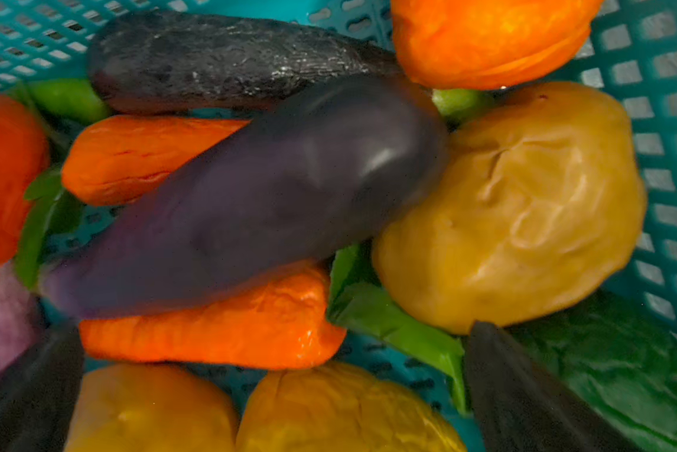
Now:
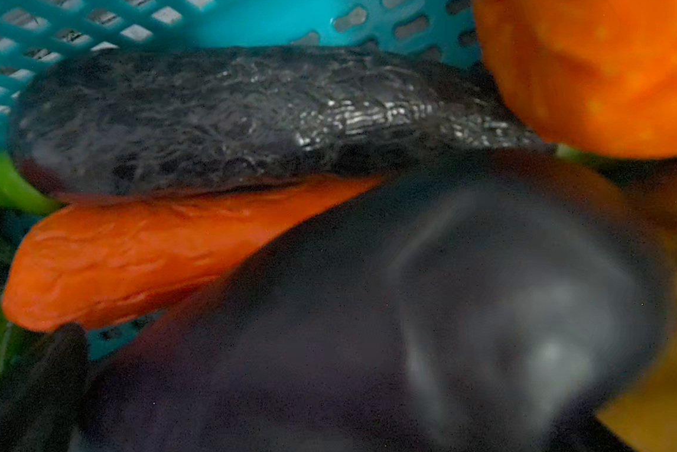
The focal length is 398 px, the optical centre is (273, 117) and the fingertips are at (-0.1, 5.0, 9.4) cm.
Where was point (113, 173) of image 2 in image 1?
[155, 77]
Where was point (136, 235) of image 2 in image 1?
[159, 135]
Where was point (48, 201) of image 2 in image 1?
[103, 107]
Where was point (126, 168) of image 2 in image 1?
[163, 75]
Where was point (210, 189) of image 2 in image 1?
[213, 104]
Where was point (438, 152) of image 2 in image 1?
[347, 76]
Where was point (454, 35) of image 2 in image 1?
[385, 32]
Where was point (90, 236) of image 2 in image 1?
[128, 133]
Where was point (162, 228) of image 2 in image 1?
[176, 133]
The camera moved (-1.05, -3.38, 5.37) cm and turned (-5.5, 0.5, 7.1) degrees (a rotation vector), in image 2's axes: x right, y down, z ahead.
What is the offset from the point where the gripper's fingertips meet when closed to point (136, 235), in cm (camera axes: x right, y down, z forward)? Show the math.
Same point in image 1: (159, 135)
Lens distortion: small
With the camera's turn undone = (159, 135) rotated by (5.5, -0.5, -7.1) degrees = (156, 111)
Disparity in y = 111 - 235 = -124 px
Pixels from centre = 111 - 117 = -6 px
Depth = (focal length * move down - pixels from centre * move ahead) / disparity = (398 * (-3.38) - (-6) * 5.37) / (-124) = (-1345.24 - (-32.22)) / (-124) = -1313.02 / (-124) = 10.6 cm
Right of the camera: about -3.6 cm
Down from the camera: about 2.9 cm
Offset = (right, down, depth) - fingertips = (-3.6, 2.9, 10.6) - (-0.1, 5.0, 9.4) = (-3.5, -2.1, 1.2) cm
Between the fingers? no
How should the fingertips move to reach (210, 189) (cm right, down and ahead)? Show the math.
Same point in image 1: (213, 104)
Lens distortion: small
With the camera's turn undone = (213, 104) rotated by (5.5, -0.5, -7.1) degrees = (205, 73)
Disparity in y = 73 - 189 = -116 px
Pixels from centre = 73 - 117 = -44 px
Depth = (focal length * move down - pixels from centre * move ahead) / disparity = (398 * (-3.38) - (-44) * 5.37) / (-116) = (-1345.24 - (-236.28)) / (-116) = -1108.96 / (-116) = 9.6 cm
Right of the camera = (x - centre x) * depth / focal length = (210 - 273) * 9.6 / 398 = -1.5 cm
Down from the camera = (y - centre y) * depth / focal length = (189 - 117) * 9.6 / 398 = 1.7 cm
Offset = (right, down, depth) - fingertips = (-1.5, 1.7, 9.6) - (-0.1, 5.0, 9.4) = (-1.4, -3.3, 0.2) cm
Between the fingers? no
